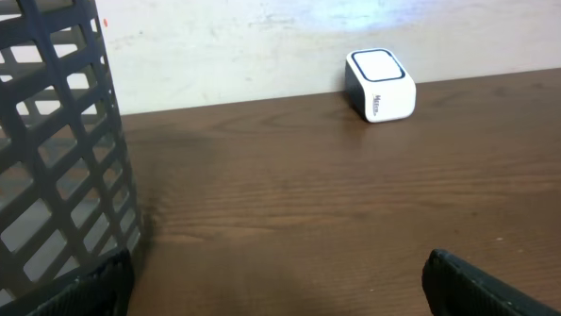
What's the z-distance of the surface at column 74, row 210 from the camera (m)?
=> The surface at column 74, row 210 sits 0.187 metres from the camera.
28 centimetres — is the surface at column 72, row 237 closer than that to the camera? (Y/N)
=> Y
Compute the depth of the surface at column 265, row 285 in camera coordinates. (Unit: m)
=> The range from the camera to the surface at column 265, row 285 is 0.273 metres.
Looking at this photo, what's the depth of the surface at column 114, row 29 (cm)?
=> In camera coordinates, the surface at column 114, row 29 has a depth of 51.0 centimetres.
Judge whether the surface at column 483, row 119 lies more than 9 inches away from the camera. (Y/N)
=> Y
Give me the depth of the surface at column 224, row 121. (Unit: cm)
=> From where the picture was taken, the surface at column 224, row 121 is about 54.6 centimetres away.
